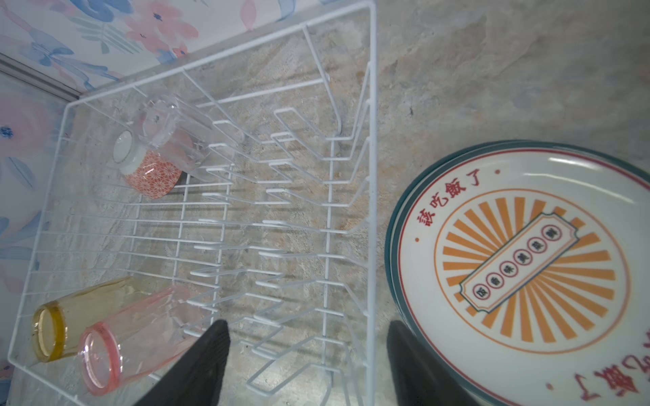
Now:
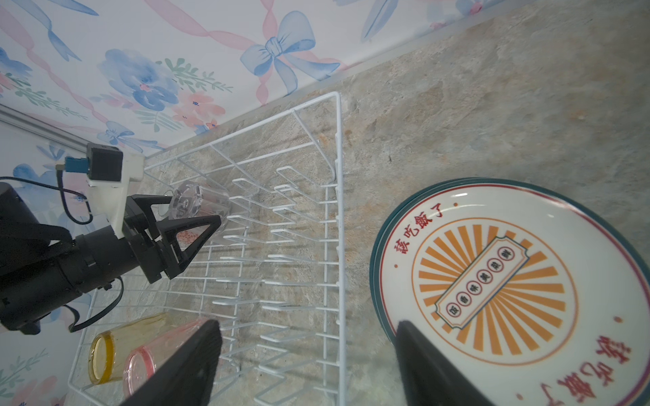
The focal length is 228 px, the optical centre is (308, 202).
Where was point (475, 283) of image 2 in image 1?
[510, 264]
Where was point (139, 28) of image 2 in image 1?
out of view
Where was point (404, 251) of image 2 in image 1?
[428, 223]
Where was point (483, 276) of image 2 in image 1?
[521, 257]
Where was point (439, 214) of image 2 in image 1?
[475, 182]
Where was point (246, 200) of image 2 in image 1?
[230, 150]
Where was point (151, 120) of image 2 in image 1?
[97, 36]
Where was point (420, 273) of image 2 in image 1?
[445, 249]
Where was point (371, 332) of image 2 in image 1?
[376, 307]
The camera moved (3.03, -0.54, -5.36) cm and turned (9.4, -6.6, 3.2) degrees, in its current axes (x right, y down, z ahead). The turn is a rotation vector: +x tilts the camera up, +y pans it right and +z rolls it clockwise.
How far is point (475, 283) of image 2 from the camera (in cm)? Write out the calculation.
Same point in image 1: (510, 264)
Lens distortion: small
With the camera's turn undone = (510, 264) rotated by (-9.4, 6.6, -3.2) degrees = (583, 303)
Shift in x = 583 − 475 = 108 px
Pixels from centre = 583 − 308 = 275 px
Depth = (focal length × move right − pixels from centre × move ahead) ÷ shift = (228 × 3.03 − 275 × (-5.36)) ÷ 108 = (690.84 − (-1474)) ÷ 108 = 2164.84 ÷ 108 = 20.0 cm
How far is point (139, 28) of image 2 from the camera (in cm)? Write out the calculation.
Same point in image 1: out of view, so can't triangulate
Depth by eye ≈ 37.4 cm
